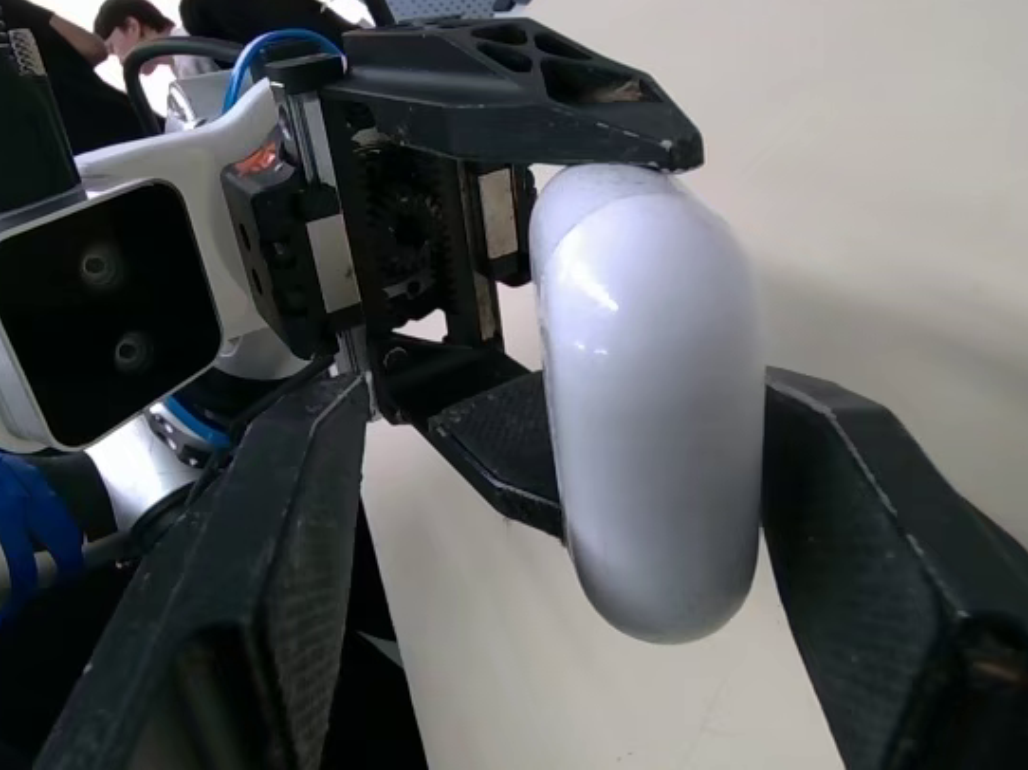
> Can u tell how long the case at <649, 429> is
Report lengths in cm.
I'd say 5.0 cm.
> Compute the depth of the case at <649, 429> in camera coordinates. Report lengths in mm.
About 70 mm.
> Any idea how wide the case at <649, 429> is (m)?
I'd estimate 0.021 m.
